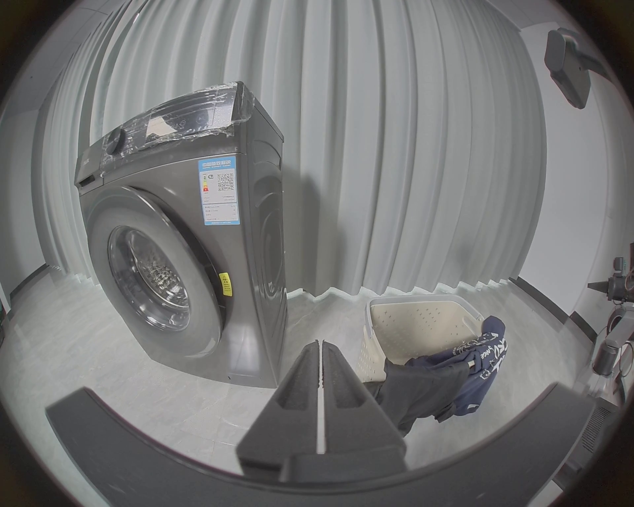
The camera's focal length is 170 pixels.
Input: Pixel (239, 188) and pixel (449, 363): distance in inches?
Output: 25.0
Input: Need depth of pixel (449, 363) from the camera. In inches, please.
Output: 13.6
Input: Distance of pixel (315, 251) relative to pixel (206, 364) in inches?
Output: 26.9
Input: How far does the camera sit from pixel (315, 251) in inches?
Output: 35.1
Input: Compute the depth of pixel (431, 319) in camera coordinates. In inches, please.
Output: 21.0
Input: Give me the range from the camera to pixel (190, 325). In inches, please.
Output: 13.3
Input: Work out which of pixel (239, 188) and pixel (206, 364) is closer to the camera.
Output: pixel (239, 188)
